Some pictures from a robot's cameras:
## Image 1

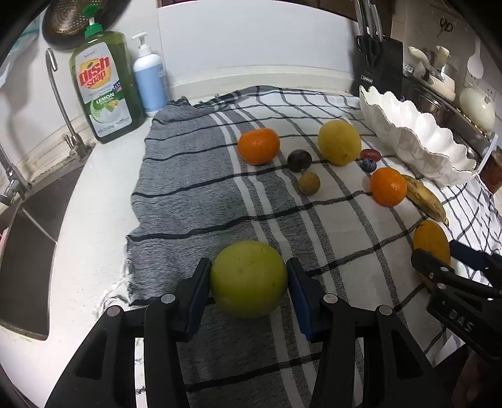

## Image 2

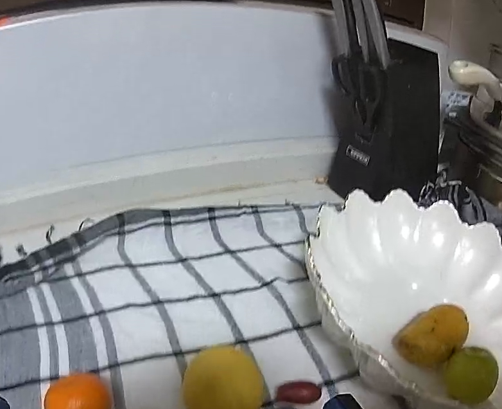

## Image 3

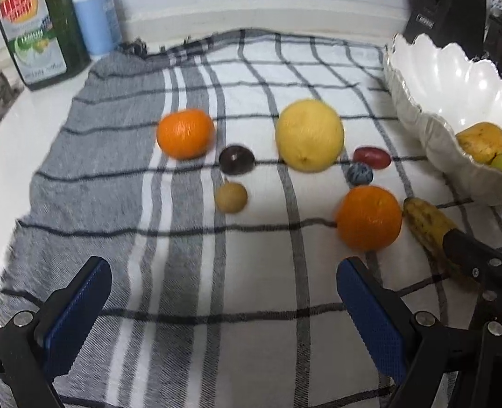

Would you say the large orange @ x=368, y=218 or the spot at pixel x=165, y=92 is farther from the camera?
the spot at pixel x=165, y=92

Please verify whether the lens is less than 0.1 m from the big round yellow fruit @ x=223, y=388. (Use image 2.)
no

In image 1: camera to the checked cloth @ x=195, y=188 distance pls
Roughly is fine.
0.20 m

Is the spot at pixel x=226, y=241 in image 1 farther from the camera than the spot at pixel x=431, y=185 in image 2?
no

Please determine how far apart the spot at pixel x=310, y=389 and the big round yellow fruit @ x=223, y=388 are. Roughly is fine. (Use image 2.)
0.08 m

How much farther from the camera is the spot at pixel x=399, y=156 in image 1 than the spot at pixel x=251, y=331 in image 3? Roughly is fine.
0.06 m

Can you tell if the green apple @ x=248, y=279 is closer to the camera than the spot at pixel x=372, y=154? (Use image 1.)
yes

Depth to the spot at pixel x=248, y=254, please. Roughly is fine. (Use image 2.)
0.42 m

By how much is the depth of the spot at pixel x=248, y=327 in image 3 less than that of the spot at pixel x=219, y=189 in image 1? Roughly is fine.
0.04 m

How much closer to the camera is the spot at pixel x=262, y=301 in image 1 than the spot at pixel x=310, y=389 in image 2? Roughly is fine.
0.18 m

